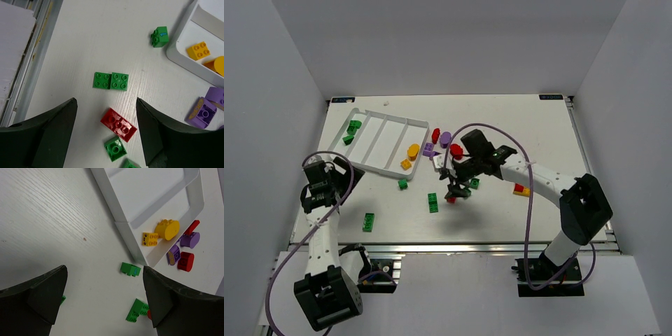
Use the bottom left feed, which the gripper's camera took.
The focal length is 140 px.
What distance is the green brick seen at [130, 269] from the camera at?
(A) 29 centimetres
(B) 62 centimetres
(A) 29 centimetres
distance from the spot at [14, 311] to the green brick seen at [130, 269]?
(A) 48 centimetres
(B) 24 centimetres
(B) 24 centimetres
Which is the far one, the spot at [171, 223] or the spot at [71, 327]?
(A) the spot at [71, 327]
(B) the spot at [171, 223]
(B) the spot at [171, 223]
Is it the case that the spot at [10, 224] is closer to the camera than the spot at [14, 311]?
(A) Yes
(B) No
(B) No
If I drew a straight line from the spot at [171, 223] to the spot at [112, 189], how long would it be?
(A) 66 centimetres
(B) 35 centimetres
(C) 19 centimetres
(C) 19 centimetres
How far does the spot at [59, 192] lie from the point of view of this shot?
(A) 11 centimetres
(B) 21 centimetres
(B) 21 centimetres
